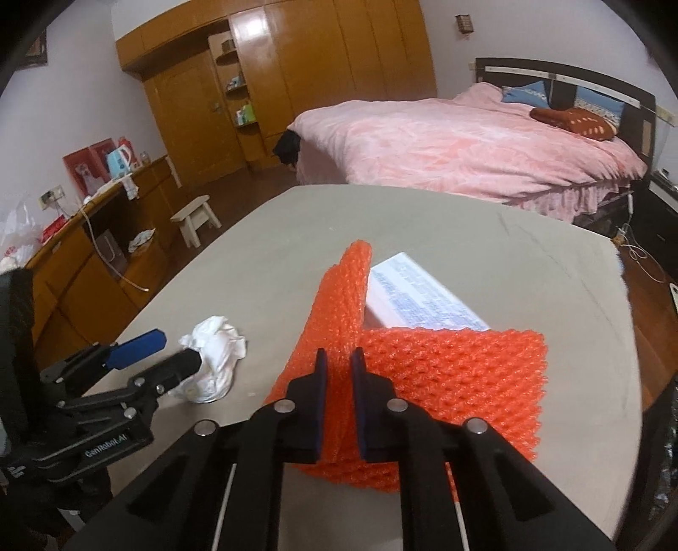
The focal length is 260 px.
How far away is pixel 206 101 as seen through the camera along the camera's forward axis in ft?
7.679

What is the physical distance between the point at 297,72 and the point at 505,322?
3118mm

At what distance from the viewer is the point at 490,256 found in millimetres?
234

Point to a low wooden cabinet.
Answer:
(85, 263)

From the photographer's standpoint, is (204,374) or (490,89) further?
(490,89)

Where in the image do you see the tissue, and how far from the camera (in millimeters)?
[214, 360], 179 millimeters

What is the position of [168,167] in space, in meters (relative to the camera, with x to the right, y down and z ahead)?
(-1.441, -1.031, 1.673)

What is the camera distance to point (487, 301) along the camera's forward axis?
0.196 metres

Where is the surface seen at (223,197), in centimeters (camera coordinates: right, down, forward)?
(-117.8, -93.4, 235.6)

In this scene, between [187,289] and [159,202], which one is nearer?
[187,289]

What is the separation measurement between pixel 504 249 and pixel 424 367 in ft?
0.640

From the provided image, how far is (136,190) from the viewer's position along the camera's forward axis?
107.4 centimetres

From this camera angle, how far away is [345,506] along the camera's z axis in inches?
4.35

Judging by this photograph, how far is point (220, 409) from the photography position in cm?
17.2

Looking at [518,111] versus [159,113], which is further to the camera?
[159,113]

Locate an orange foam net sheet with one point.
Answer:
(445,373)

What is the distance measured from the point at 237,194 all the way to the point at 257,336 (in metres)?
2.455

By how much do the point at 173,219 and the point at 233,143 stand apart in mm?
2021

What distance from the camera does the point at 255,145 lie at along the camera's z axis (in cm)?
268.2

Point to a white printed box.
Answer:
[420, 297]

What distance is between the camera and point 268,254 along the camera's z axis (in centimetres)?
31.9
